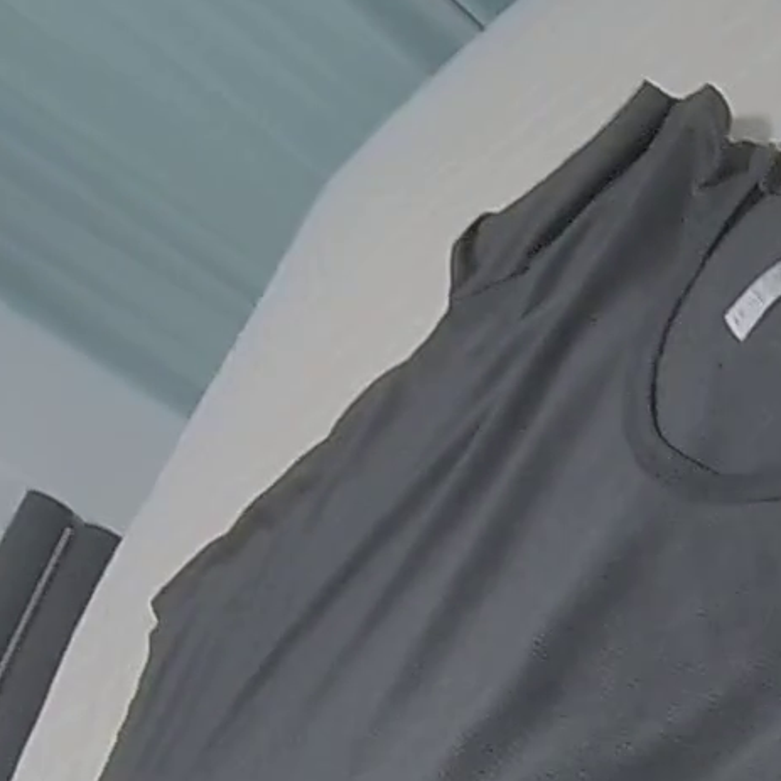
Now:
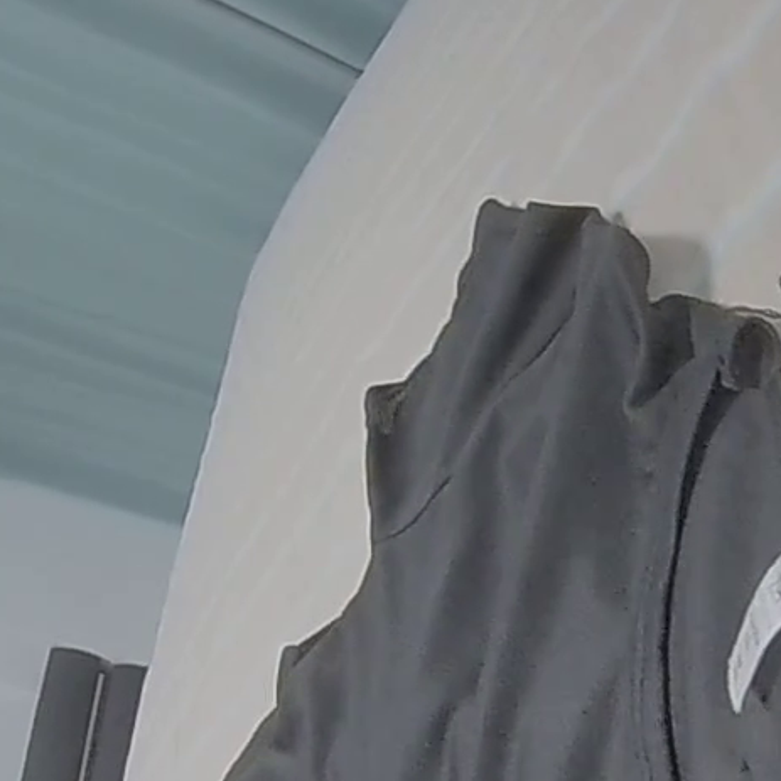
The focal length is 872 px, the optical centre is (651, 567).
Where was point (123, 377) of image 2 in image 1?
[174, 253]
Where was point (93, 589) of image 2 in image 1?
[85, 450]
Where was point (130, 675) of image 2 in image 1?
[98, 531]
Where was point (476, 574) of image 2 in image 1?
[532, 404]
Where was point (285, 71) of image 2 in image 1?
[413, 10]
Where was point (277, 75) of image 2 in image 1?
[404, 11]
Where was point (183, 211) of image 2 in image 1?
[278, 112]
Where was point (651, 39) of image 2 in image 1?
[773, 49]
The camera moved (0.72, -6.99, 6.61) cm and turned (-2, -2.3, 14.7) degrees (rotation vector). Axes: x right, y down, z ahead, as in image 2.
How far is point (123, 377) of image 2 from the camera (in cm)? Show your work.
Match in image 1: (174, 253)
Lens distortion: too large to triangulate
Estimated depth ≈ 196.4 cm
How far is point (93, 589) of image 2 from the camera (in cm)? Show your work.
Match in image 1: (85, 450)
Lens distortion: too large to triangulate
Estimated depth ≈ 227.0 cm
